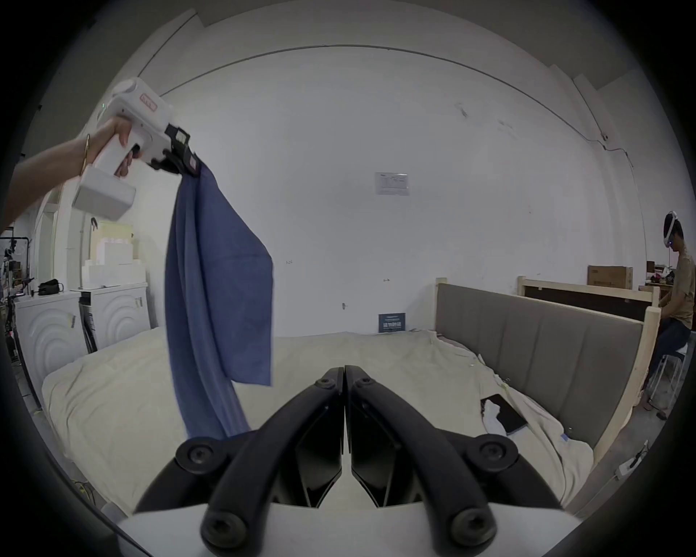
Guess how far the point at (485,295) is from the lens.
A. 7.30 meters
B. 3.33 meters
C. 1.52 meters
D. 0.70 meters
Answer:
D.
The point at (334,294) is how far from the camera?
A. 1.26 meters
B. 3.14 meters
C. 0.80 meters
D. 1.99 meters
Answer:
A.
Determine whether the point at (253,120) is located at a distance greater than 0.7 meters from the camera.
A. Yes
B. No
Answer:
A.
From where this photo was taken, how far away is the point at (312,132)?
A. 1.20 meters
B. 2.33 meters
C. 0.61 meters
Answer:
A.
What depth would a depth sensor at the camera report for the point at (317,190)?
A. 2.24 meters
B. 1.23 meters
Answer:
B.
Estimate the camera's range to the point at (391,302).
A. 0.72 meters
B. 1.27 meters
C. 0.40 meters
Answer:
B.
